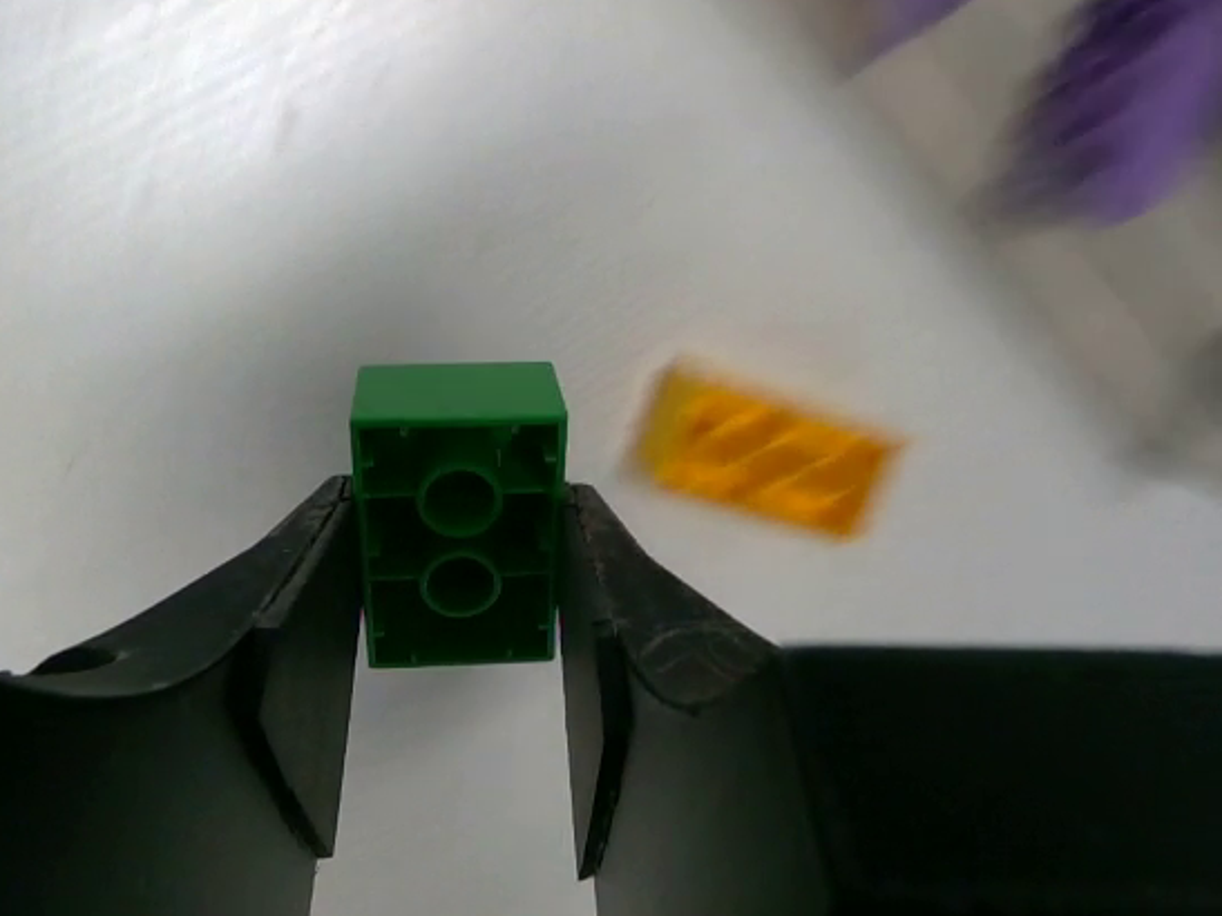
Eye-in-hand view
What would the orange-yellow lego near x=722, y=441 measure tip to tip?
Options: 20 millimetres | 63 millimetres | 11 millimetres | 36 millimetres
63 millimetres
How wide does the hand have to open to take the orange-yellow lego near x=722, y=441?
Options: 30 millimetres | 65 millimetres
30 millimetres
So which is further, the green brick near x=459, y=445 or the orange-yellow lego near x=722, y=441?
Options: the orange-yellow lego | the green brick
the orange-yellow lego
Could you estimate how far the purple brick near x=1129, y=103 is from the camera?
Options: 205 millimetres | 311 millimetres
205 millimetres
